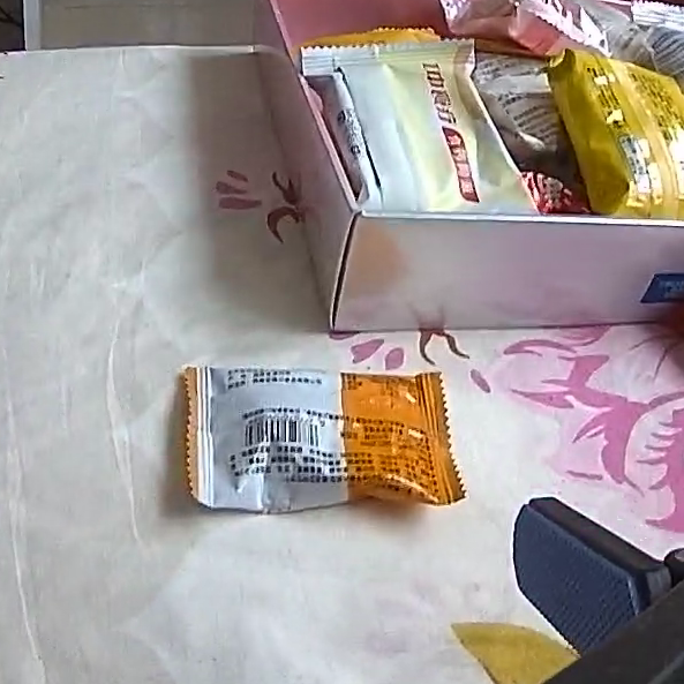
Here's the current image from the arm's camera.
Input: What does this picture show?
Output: It shows a wrapped packet lying on a floral tablecloth in front of an open box filled with more packets.
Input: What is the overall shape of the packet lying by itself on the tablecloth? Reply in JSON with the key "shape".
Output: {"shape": "rectangular"}
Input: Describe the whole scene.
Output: An open box holding several wrapped packets sits on a table covered with a pale cloth with pink floral patterns. A single silver-and-orange packet with a barcode lies on the cloth in front of the box. Part of a dark gripper reaches in from the lower right corner.
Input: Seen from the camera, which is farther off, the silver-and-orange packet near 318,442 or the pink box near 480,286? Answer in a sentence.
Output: Comparing the pink box near 480,286 and the silver-and-orange packet near 318,442, the more distant object is the pink box.
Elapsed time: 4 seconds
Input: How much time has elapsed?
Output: 4 seconds
